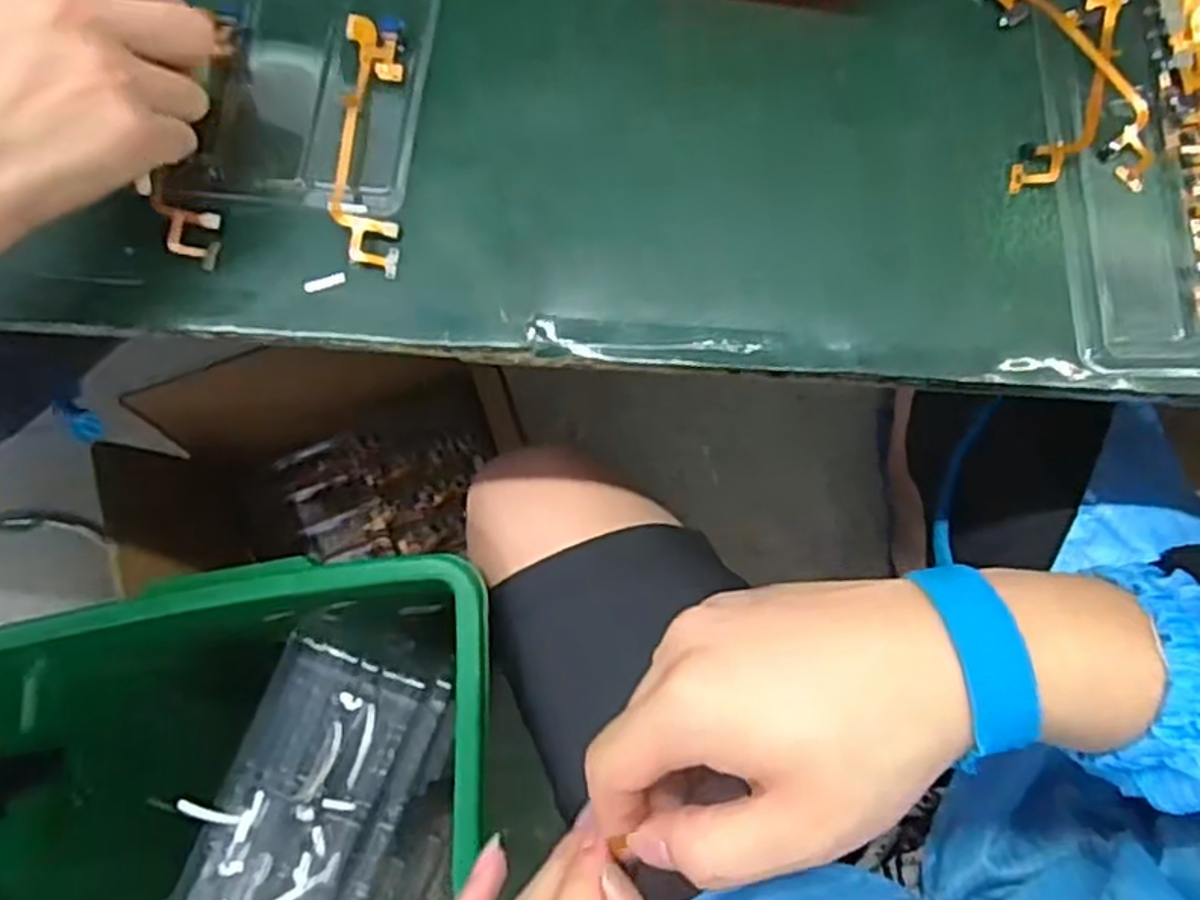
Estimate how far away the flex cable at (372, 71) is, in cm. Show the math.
Endpoints: (372, 17), (362, 267)
Actual size ~ 11.5 cm
Apparent size = sqrt((372 - 362)**2 + (267 - 17)**2) = 250 px
Focal length ~ 850 px
Distance = focal length * actual size / apparent size = 850 * 11.5 / 250 = 39.1 cm
